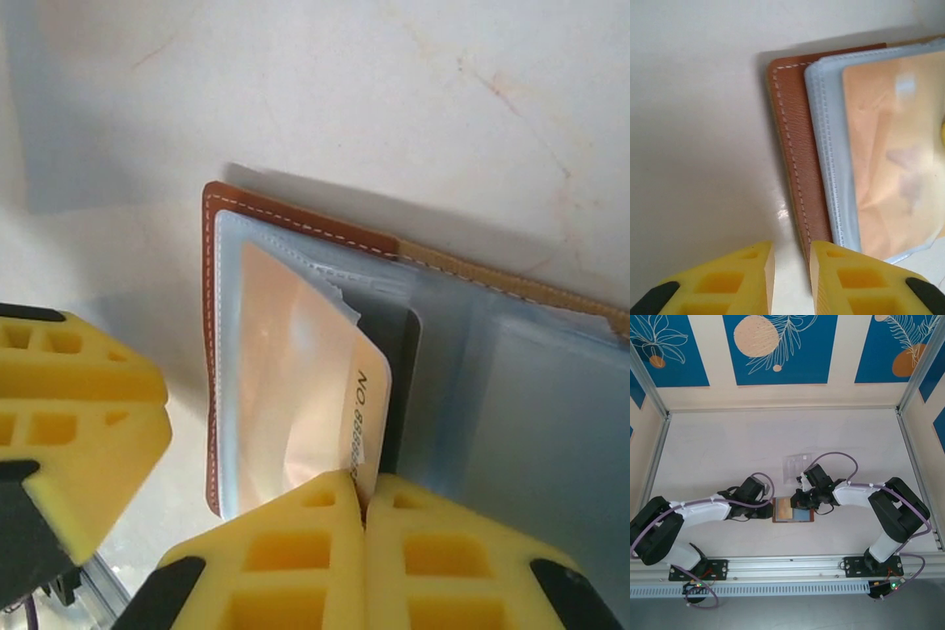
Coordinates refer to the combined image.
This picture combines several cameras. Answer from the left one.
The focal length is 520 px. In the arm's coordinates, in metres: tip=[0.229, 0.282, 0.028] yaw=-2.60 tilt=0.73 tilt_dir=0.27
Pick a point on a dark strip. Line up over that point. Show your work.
Dark strip: pixel (402, 379)
Spot straight below the gripper: (418, 462)
Gap right in the image ≈ -0.004 m
Gap up in the image ≈ 0.017 m
Image right, in the arm's axes = (cos(yaw), sin(yaw)) = (cos(-2.60), sin(-2.60)) = (-0.857, -0.516)
Image up, in the arm's axes = (-sin(yaw), cos(yaw)) = (0.516, -0.857)
Move = gap right · image right + gap up · image up = -0.004 · (-0.857, -0.516) + 0.017 · (0.516, -0.857) = (0.012, -0.013) m
Target = tip + move = (0.229, 0.282) + (0.012, -0.013) = (0.241, 0.269) m
Distance to move = √(0.012² + (-0.013)²) = 0.018 m
Lined up already (within 0.02 m)? 0.018 < 0.02, so yes
